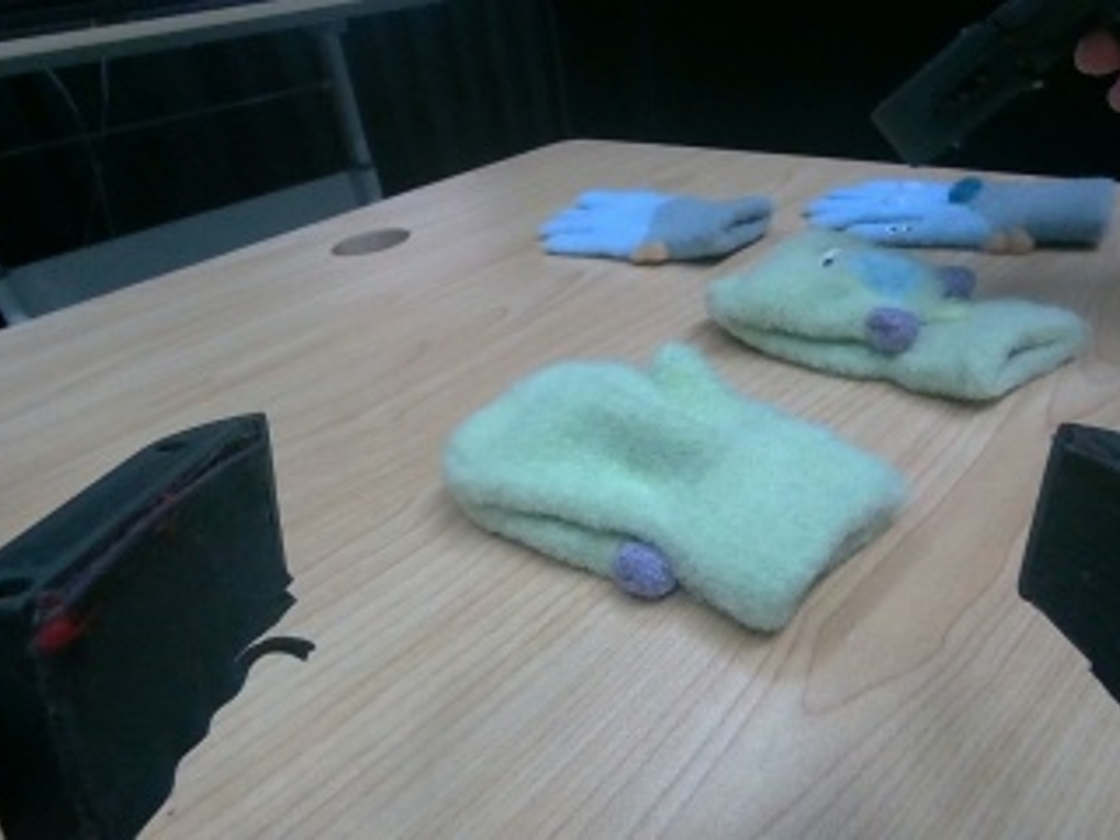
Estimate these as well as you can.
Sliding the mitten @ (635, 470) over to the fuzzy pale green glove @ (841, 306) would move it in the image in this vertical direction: up.
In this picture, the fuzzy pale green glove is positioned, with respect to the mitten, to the right.
